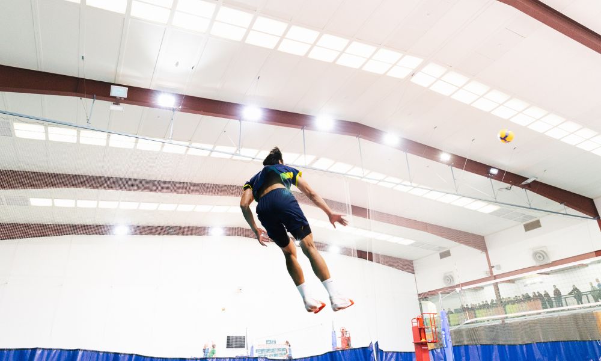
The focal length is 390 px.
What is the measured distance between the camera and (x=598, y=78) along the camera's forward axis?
845 cm

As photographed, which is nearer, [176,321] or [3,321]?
[3,321]

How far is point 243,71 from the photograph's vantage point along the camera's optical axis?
8.05m

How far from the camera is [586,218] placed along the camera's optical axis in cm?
1377

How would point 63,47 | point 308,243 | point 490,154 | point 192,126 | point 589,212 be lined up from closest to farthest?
point 308,243, point 63,47, point 192,126, point 490,154, point 589,212

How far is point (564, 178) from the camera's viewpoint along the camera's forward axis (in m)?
12.7

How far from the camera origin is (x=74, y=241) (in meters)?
11.1

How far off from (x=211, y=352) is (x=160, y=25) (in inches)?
407

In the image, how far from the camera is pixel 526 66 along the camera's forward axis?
812 centimetres

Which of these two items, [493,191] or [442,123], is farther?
[493,191]

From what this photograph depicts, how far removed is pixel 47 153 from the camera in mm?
8750

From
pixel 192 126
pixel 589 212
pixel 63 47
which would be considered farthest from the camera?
pixel 589 212

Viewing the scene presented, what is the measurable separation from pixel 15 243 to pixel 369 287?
910 cm

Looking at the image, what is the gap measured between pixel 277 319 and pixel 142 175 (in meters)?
7.45

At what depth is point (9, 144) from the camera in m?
8.03

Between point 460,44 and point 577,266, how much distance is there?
25.1 feet

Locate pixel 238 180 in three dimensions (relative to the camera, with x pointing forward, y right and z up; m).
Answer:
(11.54, -1.85, 0.01)

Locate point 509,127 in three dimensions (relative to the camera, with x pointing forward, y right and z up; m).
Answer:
(10.06, 5.43, 1.38)

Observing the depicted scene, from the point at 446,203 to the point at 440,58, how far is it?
582 centimetres

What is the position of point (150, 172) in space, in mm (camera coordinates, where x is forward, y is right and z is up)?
(9711, -3762, 188)

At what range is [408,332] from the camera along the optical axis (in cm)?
1033

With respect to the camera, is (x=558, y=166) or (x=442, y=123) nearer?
(x=442, y=123)

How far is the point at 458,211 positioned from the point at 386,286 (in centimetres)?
514
